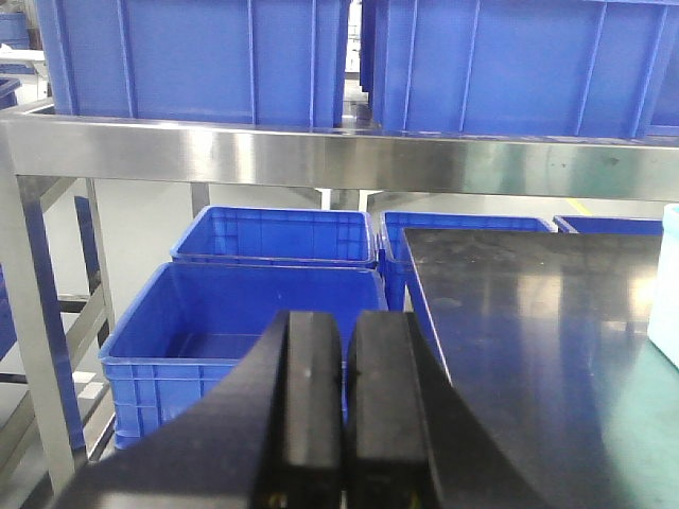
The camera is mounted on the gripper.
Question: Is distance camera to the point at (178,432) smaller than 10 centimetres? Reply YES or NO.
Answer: YES.

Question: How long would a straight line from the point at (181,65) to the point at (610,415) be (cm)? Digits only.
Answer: 50.5

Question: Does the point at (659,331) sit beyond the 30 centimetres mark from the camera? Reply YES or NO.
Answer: YES.

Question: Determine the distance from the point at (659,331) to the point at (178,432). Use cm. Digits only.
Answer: 40.4

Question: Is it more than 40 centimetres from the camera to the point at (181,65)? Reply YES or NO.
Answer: YES.

